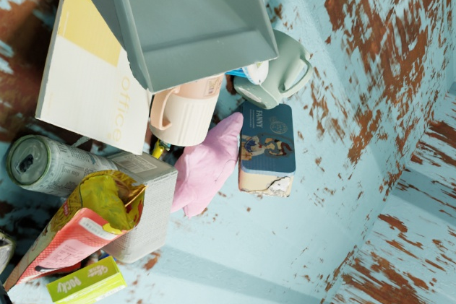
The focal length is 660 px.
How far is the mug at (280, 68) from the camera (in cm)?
103.0
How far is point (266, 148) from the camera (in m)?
1.044
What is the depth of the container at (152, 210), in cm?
86.0
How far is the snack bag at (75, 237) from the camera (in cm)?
75.7
